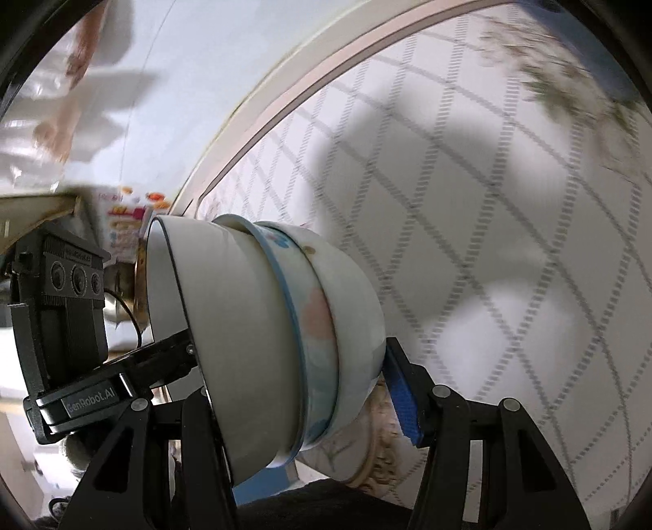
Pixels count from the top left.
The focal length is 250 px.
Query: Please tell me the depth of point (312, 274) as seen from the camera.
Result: roughly 97 millimetres
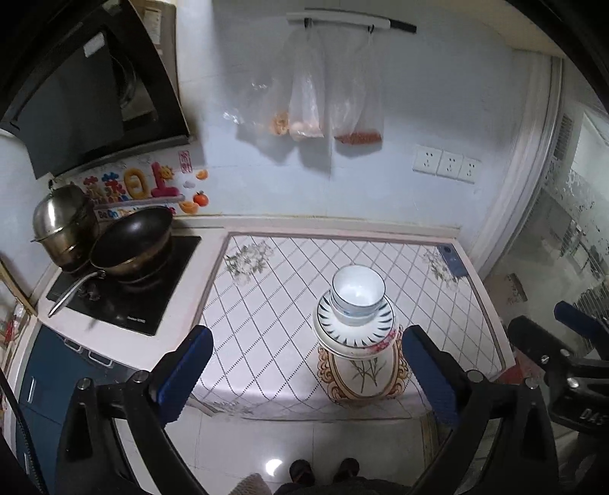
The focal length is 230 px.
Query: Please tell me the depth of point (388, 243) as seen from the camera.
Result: roughly 775 millimetres
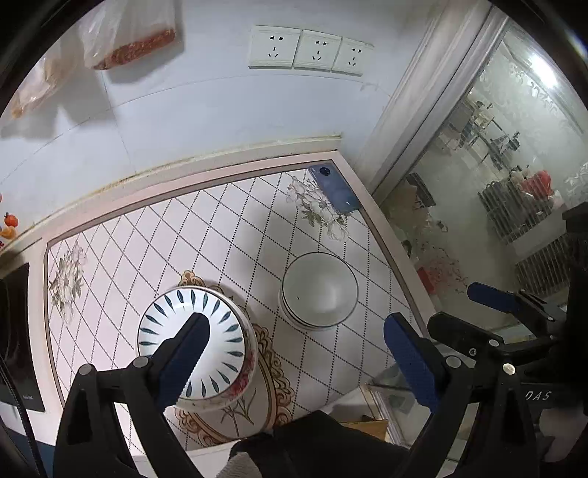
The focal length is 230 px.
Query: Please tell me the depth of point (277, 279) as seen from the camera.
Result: roughly 420 millimetres
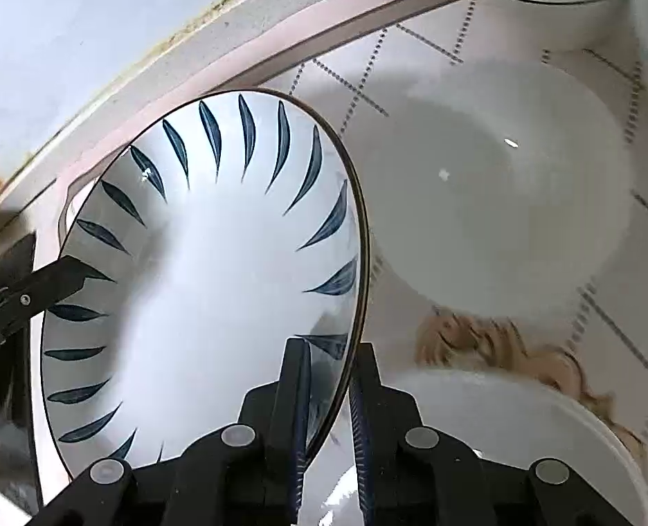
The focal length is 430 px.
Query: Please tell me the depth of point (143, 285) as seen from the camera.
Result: roughly 176 millimetres
